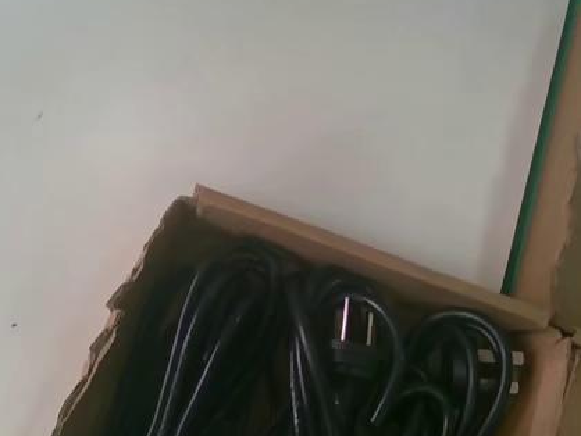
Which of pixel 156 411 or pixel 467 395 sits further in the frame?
pixel 467 395

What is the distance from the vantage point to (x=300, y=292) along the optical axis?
0.246 metres

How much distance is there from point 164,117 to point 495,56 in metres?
0.216

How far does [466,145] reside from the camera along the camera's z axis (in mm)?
338

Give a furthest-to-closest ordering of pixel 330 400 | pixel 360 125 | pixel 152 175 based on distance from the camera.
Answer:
1. pixel 360 125
2. pixel 152 175
3. pixel 330 400

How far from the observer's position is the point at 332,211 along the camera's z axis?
305 mm

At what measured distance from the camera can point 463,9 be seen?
1.197 ft

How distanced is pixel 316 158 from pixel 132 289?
13.3cm

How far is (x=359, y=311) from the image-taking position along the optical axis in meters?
0.245

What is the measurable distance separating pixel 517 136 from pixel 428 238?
95 mm

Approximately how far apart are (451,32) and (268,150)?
14.9cm

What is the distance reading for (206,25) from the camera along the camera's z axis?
31.8 centimetres

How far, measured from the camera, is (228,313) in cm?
23.5

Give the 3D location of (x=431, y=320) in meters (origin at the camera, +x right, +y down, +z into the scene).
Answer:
(0.070, 0.051, 0.272)

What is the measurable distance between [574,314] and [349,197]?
15.1cm

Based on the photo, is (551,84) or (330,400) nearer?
(330,400)

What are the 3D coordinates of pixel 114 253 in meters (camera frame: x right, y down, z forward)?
(-0.089, 0.018, 0.271)

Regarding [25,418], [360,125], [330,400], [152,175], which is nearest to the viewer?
[330,400]

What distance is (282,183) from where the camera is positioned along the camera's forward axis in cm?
30.2

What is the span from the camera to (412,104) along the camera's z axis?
33.6 centimetres

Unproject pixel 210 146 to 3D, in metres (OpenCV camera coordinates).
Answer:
(-0.044, -0.039, 0.299)

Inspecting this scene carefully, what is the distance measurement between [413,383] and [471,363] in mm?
34

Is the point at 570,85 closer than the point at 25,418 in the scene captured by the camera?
No
